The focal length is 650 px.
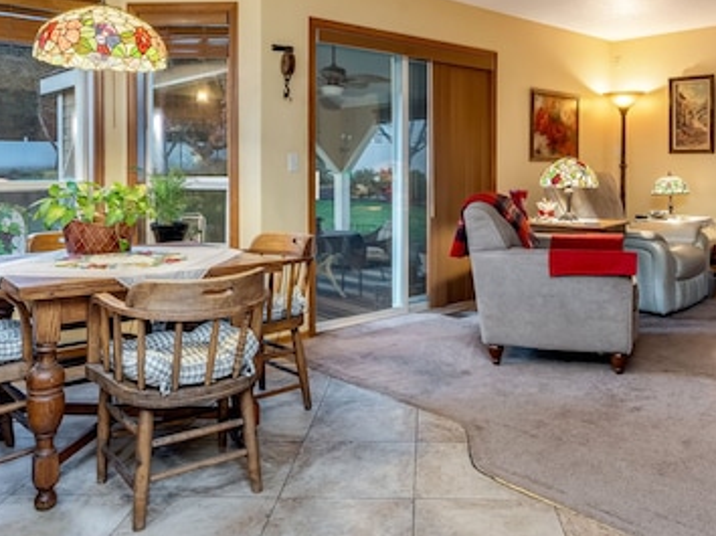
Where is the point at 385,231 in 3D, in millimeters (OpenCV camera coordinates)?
(224, -298, 5102)

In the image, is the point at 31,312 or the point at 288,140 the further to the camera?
the point at 288,140

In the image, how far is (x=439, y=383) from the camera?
140 inches

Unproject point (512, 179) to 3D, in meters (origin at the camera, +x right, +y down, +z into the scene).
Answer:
(1.39, -0.80, 5.70)

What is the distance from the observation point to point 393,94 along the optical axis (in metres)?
4.94

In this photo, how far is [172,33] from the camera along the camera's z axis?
4075 millimetres

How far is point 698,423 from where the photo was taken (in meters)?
2.89

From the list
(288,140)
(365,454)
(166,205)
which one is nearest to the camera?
(365,454)

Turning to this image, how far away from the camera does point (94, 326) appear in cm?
242

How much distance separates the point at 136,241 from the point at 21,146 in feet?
2.84

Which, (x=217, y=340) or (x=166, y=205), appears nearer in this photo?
(x=217, y=340)

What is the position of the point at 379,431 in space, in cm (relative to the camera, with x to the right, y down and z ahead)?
(10, 70, 295)

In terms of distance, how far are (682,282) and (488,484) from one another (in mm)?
3217

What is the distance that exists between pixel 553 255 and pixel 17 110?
324 cm

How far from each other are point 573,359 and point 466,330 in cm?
89

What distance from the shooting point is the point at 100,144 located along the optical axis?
4102 millimetres

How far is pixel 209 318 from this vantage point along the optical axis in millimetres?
2137

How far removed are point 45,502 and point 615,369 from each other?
2.73 metres

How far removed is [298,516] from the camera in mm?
2295

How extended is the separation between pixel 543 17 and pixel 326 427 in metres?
4.22

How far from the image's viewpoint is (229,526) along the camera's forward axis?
225 cm

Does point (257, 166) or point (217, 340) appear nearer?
point (217, 340)

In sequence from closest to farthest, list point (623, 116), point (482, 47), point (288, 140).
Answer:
1. point (288, 140)
2. point (482, 47)
3. point (623, 116)
